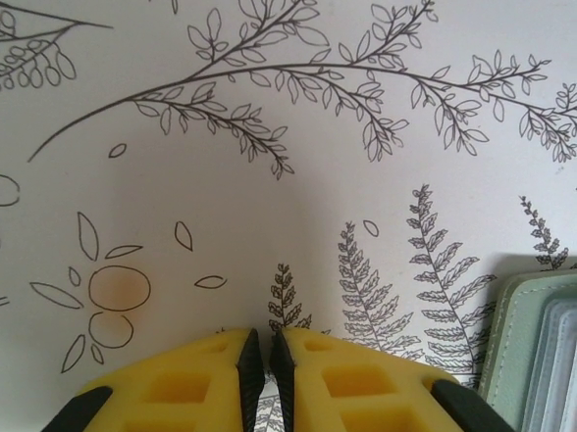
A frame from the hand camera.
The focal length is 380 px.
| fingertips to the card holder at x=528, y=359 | 7 cm |
